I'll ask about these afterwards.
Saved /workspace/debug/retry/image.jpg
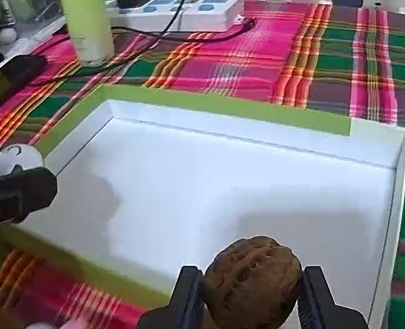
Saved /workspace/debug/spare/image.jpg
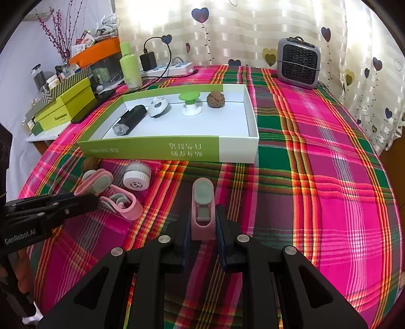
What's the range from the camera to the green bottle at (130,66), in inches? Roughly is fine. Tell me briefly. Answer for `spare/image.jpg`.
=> Maybe 13 inches.
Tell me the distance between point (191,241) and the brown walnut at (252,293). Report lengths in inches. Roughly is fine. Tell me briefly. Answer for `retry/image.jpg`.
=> It's about 5 inches.
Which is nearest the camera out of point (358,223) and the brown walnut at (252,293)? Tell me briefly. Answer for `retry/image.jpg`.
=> The brown walnut at (252,293), I think.
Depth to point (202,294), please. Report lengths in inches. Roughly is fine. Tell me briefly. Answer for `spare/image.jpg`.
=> Approximately 3 inches.
